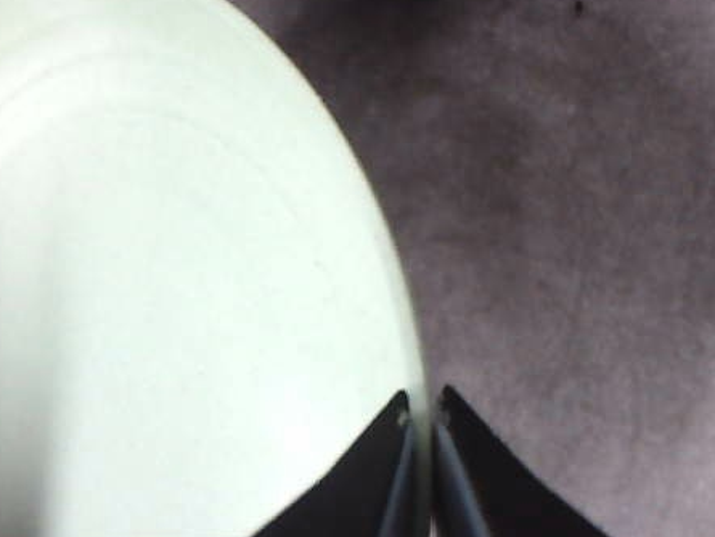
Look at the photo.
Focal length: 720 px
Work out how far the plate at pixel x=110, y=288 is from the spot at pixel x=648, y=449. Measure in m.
0.151
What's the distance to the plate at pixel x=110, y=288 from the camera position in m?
0.186
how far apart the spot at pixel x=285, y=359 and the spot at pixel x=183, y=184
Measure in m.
0.047
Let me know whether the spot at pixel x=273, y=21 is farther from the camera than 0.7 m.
no
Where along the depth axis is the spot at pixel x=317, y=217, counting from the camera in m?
0.148
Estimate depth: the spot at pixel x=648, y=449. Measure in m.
0.200
